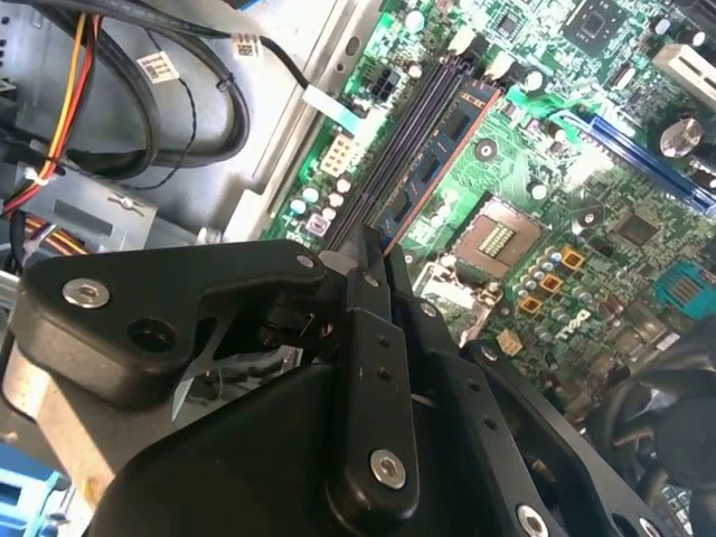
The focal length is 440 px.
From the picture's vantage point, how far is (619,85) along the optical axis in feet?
0.697

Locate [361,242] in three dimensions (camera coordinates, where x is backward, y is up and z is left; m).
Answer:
(-0.150, 0.009, -0.002)

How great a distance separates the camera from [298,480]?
6.3cm

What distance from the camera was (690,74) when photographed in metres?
0.201

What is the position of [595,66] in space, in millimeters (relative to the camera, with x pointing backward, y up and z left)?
(-211, 97, -115)

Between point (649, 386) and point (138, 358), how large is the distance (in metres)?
0.260

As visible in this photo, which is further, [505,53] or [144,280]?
[505,53]

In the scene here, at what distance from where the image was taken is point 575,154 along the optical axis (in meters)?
0.233

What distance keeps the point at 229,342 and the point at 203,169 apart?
0.579ft

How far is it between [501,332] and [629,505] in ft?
0.701

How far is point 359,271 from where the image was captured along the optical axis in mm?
129

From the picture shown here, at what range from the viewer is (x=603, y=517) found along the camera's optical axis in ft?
0.247

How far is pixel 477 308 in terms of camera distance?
0.273m

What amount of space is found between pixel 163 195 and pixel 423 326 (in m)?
0.201

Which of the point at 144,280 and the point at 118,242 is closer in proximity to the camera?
the point at 144,280

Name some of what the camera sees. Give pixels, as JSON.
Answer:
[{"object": "ram", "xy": [445, 143]}]

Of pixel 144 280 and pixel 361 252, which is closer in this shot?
pixel 144 280

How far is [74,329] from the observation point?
0.205ft
